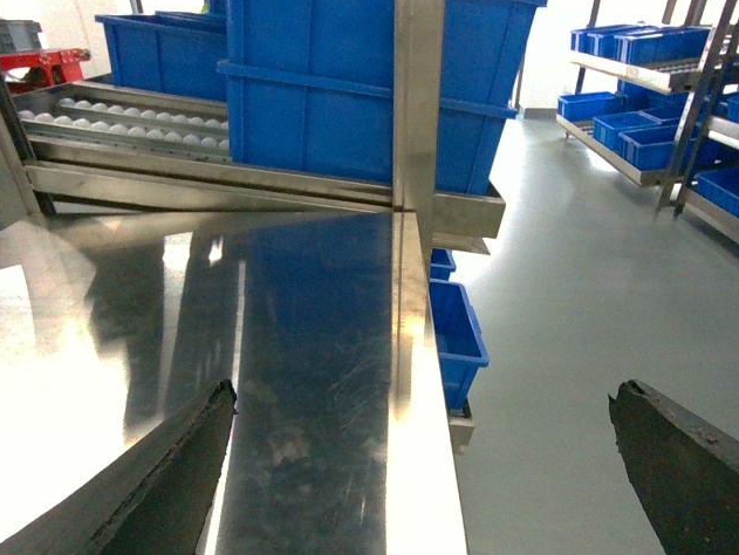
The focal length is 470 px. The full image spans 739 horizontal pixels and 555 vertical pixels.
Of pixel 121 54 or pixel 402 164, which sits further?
pixel 121 54

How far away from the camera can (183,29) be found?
3.694 feet

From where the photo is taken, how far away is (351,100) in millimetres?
759

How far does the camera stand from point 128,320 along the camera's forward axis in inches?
19.25

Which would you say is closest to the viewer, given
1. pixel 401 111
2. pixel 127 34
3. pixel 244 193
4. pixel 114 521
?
pixel 114 521

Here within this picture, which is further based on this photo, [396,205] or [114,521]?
[396,205]

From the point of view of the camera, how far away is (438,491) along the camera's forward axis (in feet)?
1.023

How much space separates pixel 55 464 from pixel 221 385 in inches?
12.30

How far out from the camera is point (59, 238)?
67.5cm

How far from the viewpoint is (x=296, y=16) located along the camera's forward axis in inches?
28.01

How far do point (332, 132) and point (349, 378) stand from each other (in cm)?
50.4

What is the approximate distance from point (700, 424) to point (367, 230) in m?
0.630

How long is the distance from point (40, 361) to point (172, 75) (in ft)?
3.178

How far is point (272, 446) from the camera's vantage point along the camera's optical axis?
0.346 m

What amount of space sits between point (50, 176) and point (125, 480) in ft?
2.738

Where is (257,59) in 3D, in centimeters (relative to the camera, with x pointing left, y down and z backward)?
(17.6, -34.3, -74.4)

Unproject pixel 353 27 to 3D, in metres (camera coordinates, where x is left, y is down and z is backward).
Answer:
(0.024, -0.376, -0.710)

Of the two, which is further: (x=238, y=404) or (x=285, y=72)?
(x=285, y=72)

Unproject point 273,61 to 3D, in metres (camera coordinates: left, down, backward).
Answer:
(0.150, -0.339, -0.743)

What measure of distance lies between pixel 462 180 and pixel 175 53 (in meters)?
0.813

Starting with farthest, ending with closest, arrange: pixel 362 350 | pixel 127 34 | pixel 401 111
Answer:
pixel 127 34 → pixel 401 111 → pixel 362 350

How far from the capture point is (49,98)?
1.069 meters

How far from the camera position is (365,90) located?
0.741 m
